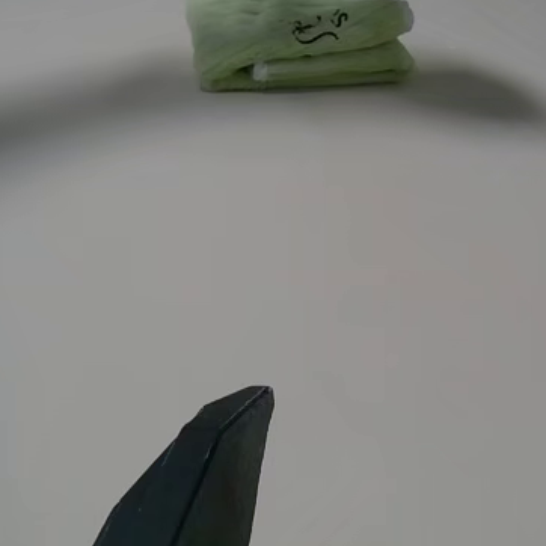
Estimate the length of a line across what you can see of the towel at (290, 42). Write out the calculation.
Real size: about 16.3 cm
Opposite edges: (193, 42), (398, 42)
Apparent size = 398 - 193 = 205 px
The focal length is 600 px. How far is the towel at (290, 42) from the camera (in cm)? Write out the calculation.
Depth = focal length * real size / apparent size = 600 * 16.3 / 205 = 47.7 cm
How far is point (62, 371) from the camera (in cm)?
24.3
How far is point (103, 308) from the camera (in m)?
0.270
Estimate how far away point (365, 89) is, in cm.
48.4
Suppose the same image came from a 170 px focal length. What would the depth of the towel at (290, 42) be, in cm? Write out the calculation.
Depth = focal length * real size / apparent size = 170 * 16.3 / 205 = 13.5 cm
